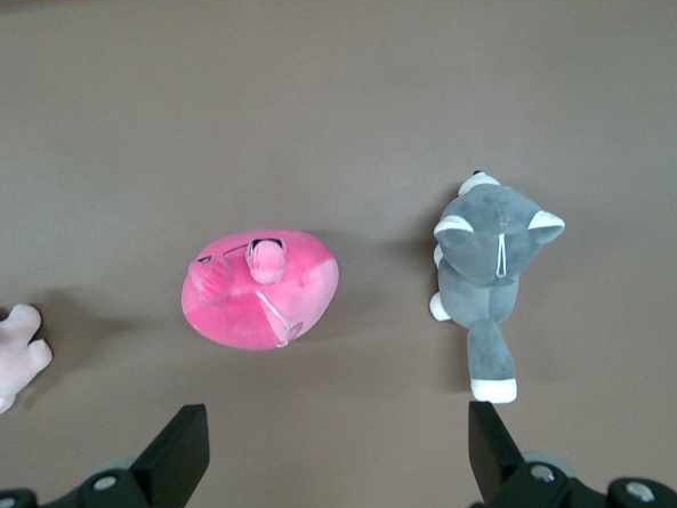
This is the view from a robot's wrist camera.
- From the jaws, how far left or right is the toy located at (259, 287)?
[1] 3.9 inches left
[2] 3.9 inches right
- 1
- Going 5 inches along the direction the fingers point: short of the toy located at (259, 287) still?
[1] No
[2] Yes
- 2
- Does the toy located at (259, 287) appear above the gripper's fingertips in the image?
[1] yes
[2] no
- 1
